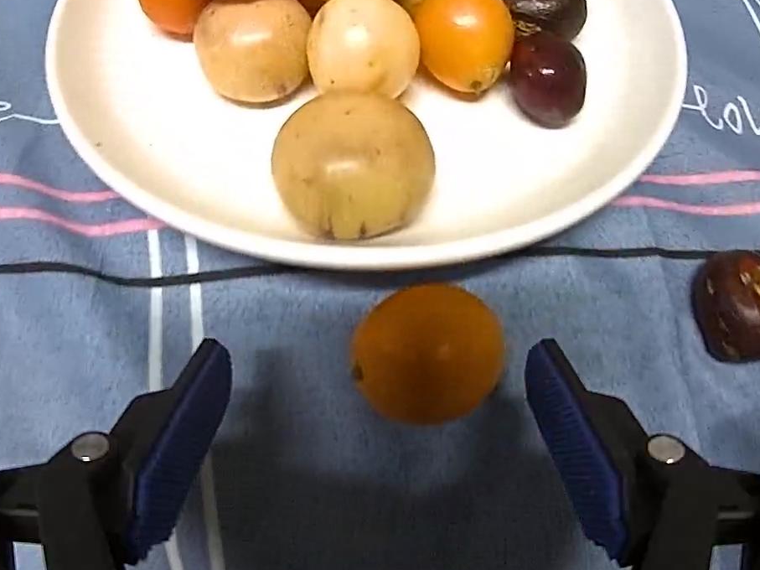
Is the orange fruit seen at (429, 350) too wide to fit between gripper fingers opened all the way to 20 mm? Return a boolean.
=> true
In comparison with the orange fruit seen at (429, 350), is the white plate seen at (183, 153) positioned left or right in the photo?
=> left
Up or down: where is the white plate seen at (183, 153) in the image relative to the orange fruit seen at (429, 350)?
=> up
